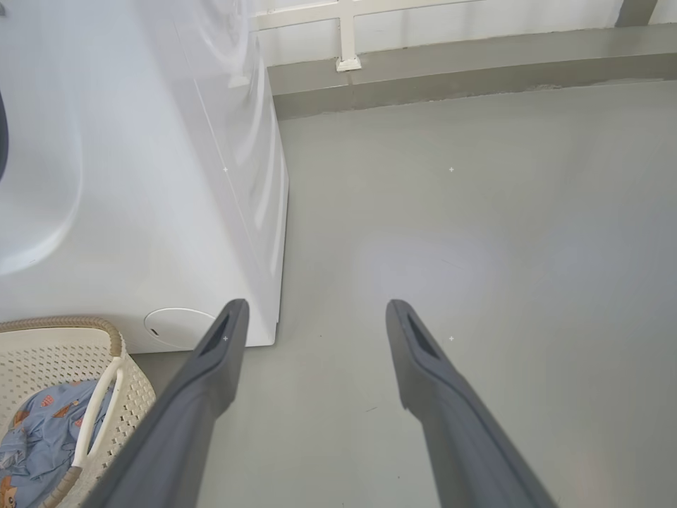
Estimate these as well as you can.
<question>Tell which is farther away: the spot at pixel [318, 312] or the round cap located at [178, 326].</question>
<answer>the spot at pixel [318, 312]</answer>
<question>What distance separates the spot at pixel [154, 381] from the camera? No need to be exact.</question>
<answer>approximately 46 centimetres</answer>
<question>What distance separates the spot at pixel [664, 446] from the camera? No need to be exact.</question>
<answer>approximately 38 centimetres</answer>
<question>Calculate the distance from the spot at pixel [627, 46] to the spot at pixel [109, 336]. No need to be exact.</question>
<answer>approximately 135 centimetres</answer>
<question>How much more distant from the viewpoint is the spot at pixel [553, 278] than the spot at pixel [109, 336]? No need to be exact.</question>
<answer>approximately 19 centimetres</answer>
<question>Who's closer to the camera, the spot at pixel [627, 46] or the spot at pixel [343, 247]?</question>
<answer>the spot at pixel [343, 247]</answer>
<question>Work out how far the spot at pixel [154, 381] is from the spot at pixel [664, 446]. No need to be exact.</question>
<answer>approximately 61 centimetres</answer>
